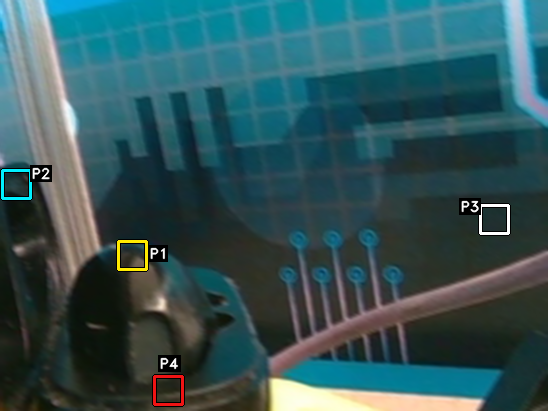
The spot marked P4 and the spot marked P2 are 36 mm apart.
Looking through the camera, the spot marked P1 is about 70 mm away.
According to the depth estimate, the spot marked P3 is 723 mm from the camera.
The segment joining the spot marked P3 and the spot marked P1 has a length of 687 mm.
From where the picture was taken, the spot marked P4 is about 61 mm away.
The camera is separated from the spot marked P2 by 85 mm.
